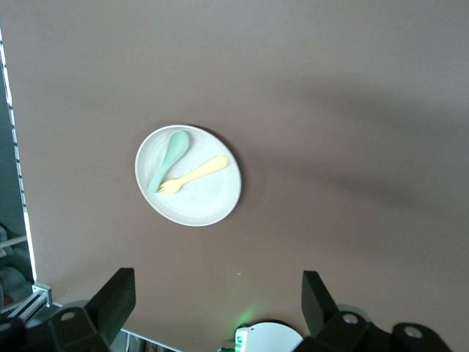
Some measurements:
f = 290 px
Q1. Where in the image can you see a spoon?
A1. (168, 158)

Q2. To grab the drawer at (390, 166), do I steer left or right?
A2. No drawer in this image.

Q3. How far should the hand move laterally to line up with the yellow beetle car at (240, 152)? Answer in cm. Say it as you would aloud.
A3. No yellow beetle car visible.

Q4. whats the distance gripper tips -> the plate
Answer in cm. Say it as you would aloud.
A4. Thirty-nine centimetres.

